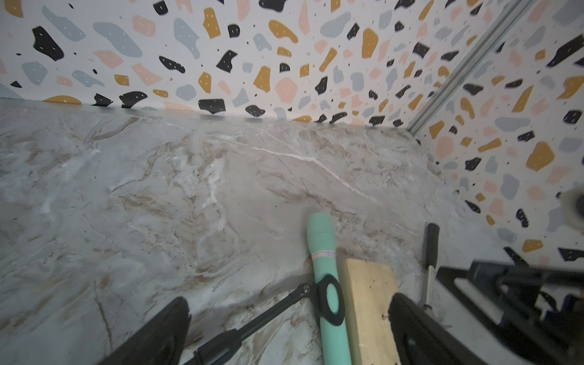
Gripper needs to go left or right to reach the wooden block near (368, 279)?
Right, that's it.
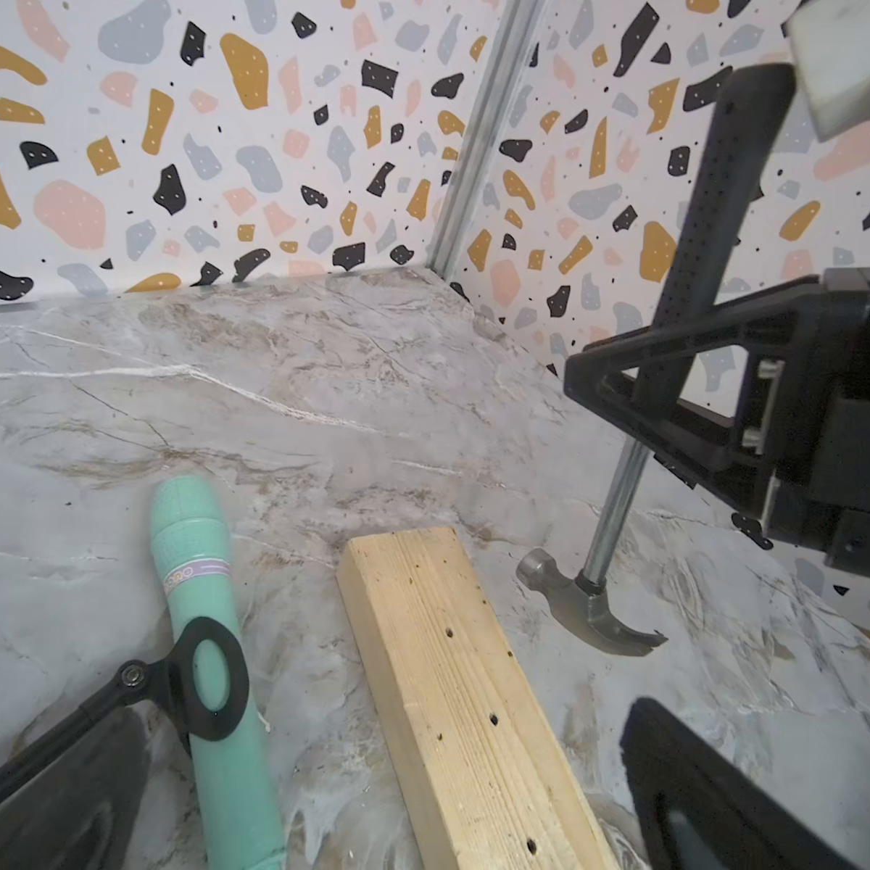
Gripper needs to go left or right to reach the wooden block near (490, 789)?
Right, that's it.
